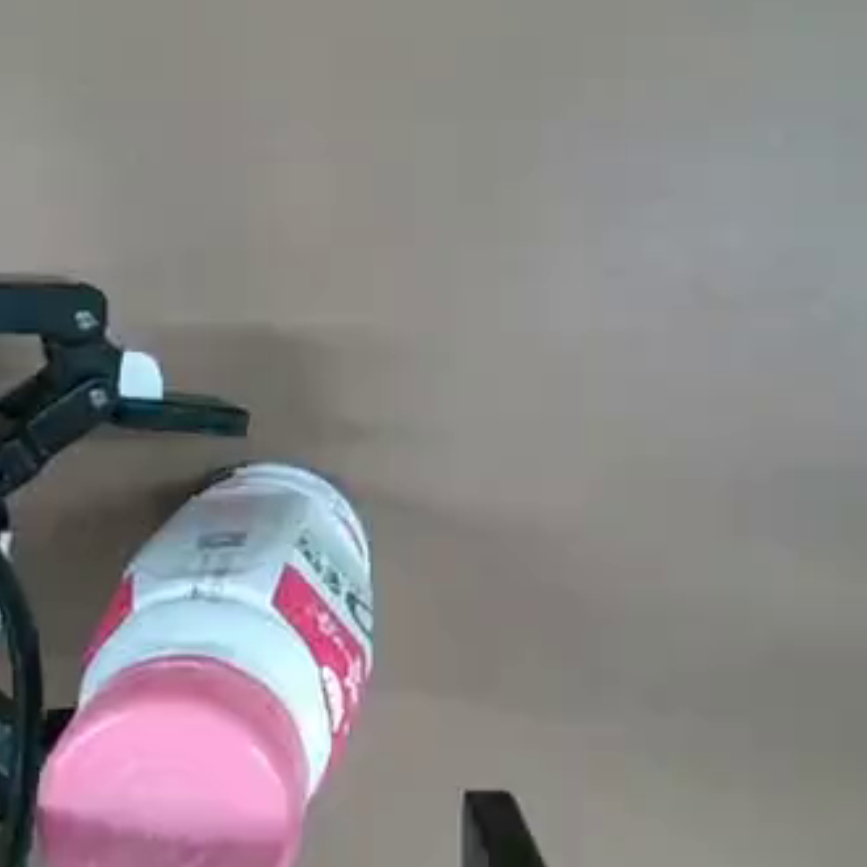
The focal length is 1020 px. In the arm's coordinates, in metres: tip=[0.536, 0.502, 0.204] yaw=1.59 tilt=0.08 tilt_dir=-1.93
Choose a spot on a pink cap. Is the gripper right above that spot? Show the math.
Pink cap: pixel (169, 813)
Where the gripper would land: (237, 818)
Offset right in the picture ≈ -0.009 m
Offset up in the picture ≈ 0.005 m
Picture right, in the arm's axes = (cos(yaw), sin(yaw)) = (cos(1.59), sin(1.59)) = (-0.019, 1.000)
Picture up, in the arm's axes = (-sin(yaw), cos(yaw)) = (-1.000, -0.019)
Move = offset right × picture right + offset up × picture up = -0.009 × (-0.019, 1.000) + 0.005 × (-1.000, -0.019) = (-0.005, -0.009) m
New position = tip + move = (0.536, 0.502) + (-0.005, -0.009) = (0.531, 0.493) m
Distance to move = √((-0.005)² + (-0.009)²) = 0.010 m
Lined up (within 0.02 m)? 0.010 < 0.02, so yes
